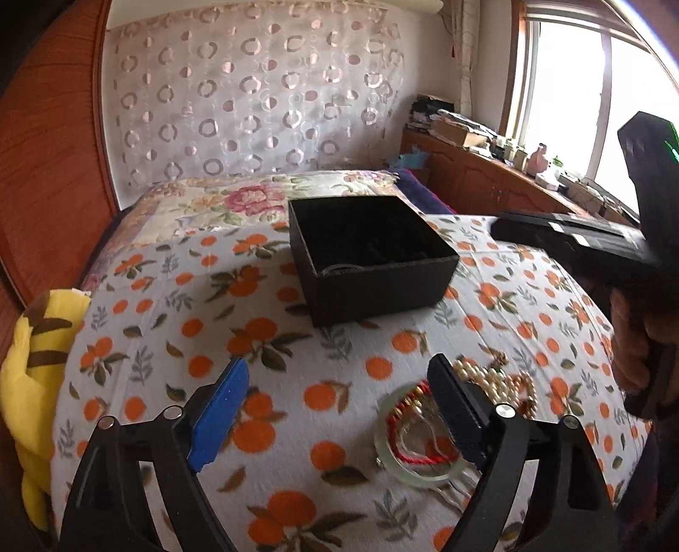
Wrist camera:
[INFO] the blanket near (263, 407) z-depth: 0.156 metres
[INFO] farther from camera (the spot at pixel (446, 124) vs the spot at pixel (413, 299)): the spot at pixel (446, 124)
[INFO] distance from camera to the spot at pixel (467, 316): 0.233 metres
